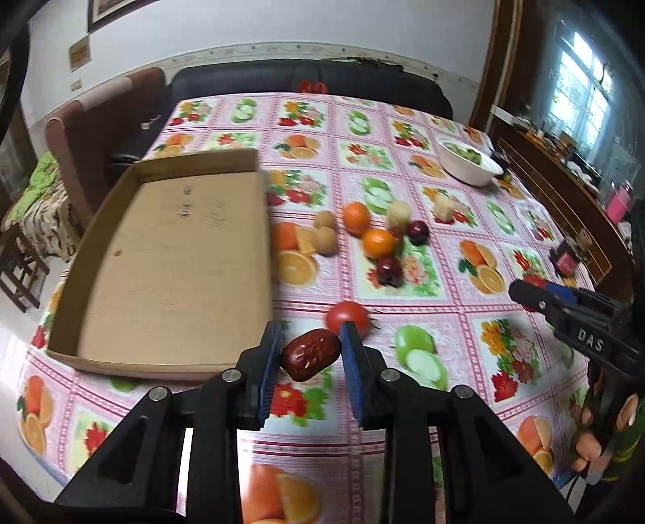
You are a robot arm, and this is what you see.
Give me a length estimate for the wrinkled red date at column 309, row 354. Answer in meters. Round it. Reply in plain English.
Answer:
The real-world length of the wrinkled red date at column 309, row 354 comes to approximately 0.03 meters.
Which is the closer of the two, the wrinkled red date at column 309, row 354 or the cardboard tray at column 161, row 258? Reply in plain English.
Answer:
Of the wrinkled red date at column 309, row 354 and the cardboard tray at column 161, row 258, the camera is closer to the wrinkled red date.
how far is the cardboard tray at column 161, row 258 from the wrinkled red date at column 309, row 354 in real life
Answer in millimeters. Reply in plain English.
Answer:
The vector from the wrinkled red date at column 309, row 354 to the cardboard tray at column 161, row 258 has a length of 204 millimeters.
